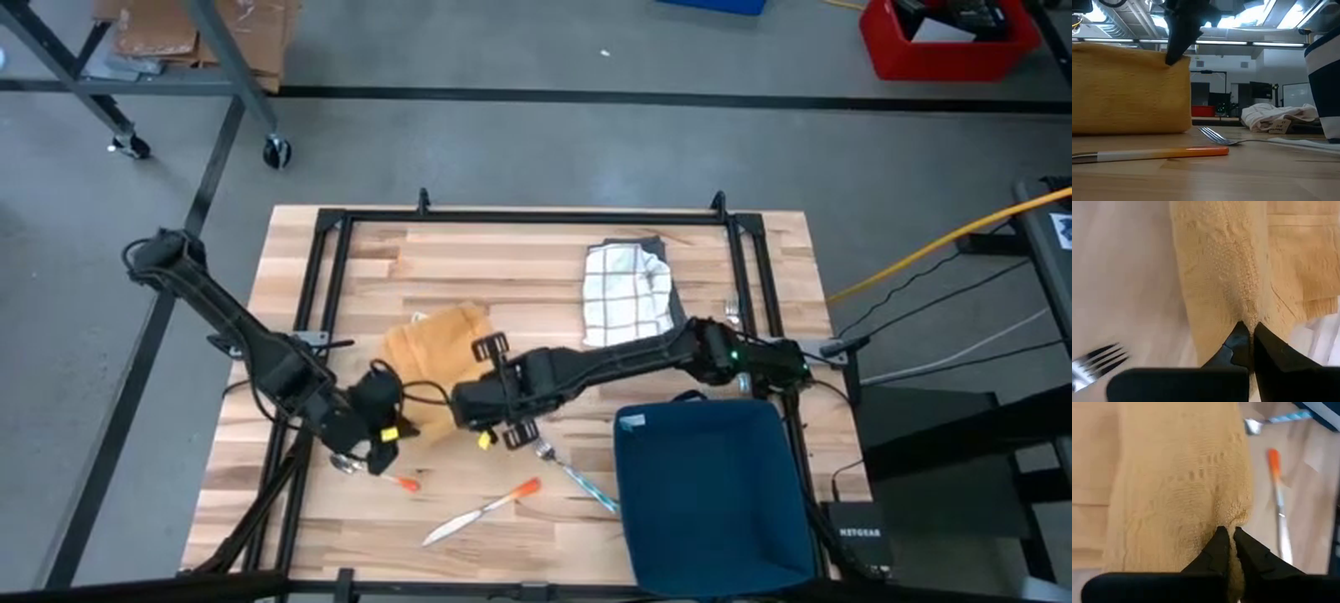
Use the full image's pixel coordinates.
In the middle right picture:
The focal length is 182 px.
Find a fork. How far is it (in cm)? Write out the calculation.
Position in the image: (1086, 363)
Endpoints: (1079, 357), (1094, 382)
Span in the image = √((1094 − 1079)² + (382 − 357)²) = 29 px
Real span ≈ 3.0 cm
Distance from the camera = focal length × real span ÷ span in the image = 182 × 3.0 ÷ 29 = 18.8 cm
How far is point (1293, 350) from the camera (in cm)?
6.9
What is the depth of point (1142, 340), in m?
0.198
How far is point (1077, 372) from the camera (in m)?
0.175
